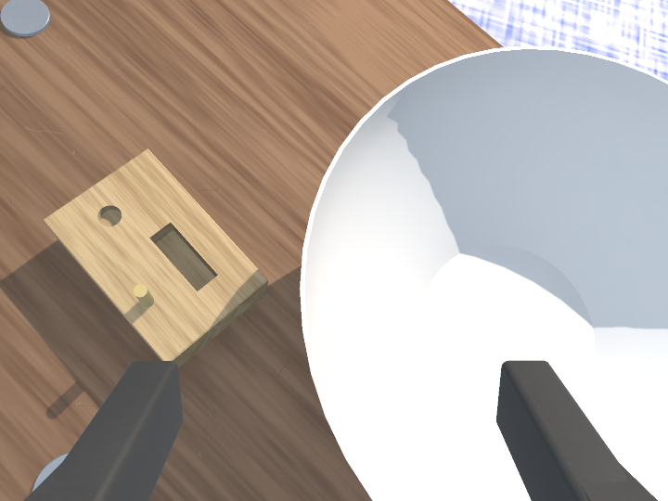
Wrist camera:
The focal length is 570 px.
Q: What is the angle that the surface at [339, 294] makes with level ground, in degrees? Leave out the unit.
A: 49
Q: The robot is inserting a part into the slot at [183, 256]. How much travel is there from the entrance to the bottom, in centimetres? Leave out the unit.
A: 0.8
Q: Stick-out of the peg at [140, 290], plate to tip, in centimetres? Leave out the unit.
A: 1.4
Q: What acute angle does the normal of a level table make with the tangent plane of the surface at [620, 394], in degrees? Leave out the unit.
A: 54
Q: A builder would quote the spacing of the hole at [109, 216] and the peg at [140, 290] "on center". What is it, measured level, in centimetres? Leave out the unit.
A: 3.4
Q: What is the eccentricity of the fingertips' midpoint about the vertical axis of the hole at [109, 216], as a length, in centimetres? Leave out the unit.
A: 9.4
